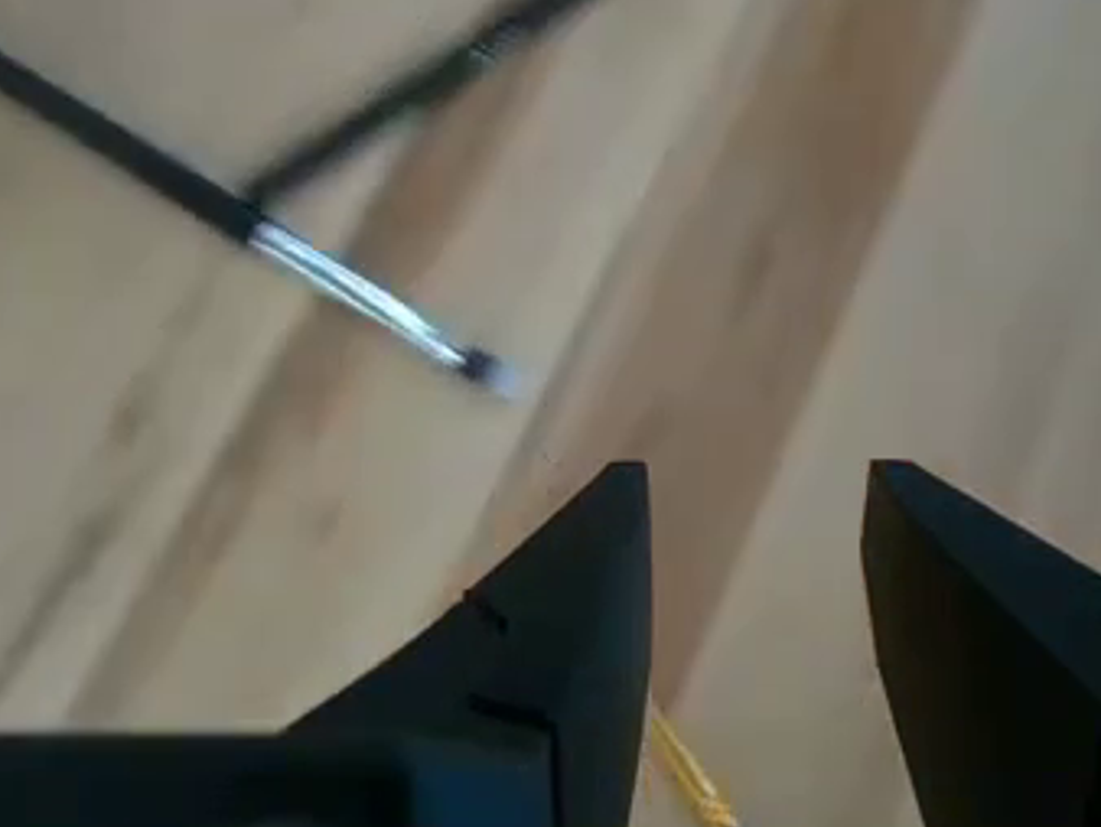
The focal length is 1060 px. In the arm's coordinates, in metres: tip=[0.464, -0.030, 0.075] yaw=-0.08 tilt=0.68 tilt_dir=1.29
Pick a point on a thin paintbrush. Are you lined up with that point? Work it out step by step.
Thin paintbrush: at (11, 76)
Going straight down, the gripper lands at: (662, 554)
Offset right in the image ≈ -0.118 m
Offset up in the image ≈ 0.080 m
Image right, in the arm's axes = (cos(yaw), sin(yaw)) = (cos(-0.08), sin(-0.08)) = (0.997, -0.080)
Image up, in the arm's axes = (-sin(yaw), cos(yaw)) = (0.080, 0.997)
Move = offset right × image right + offset up × image up = -0.118 × (0.997, -0.080) + 0.080 × (0.080, 0.997) = (-0.111, 0.089) m
Target = tip + move = (0.464, -0.030) + (-0.111, 0.089) = (0.353, 0.059) m
Distance to move = √((-0.111)² + 0.089²) = 0.142 m
Lined up (within 0.02 m)? 0.142 ≥ 0.02, so no
